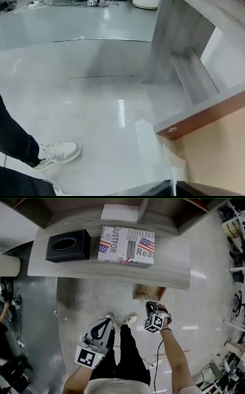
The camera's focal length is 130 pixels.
(1) is the spot at pixel column 209, row 1 nearer to camera compared to the spot at pixel column 141, row 60
Format: JSON
Solution: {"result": true}
(2) which one is more distant the spot at pixel column 171, row 10 or the spot at pixel column 147, row 7
Format: JSON
Solution: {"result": "spot at pixel column 147, row 7"}
(3) What distance separates the spot at pixel column 103, row 48 from the camera? Measure in mm. Format: JSON
Solution: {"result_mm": 846}
(4) the spot at pixel column 112, row 63 further from lens than the spot at pixel column 194, row 21
Format: JSON
Solution: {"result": true}
(5) How far is the spot at pixel column 171, row 10 located from the spot at pixel column 141, row 60? Measure in mm. Format: JSON
Solution: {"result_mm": 376}
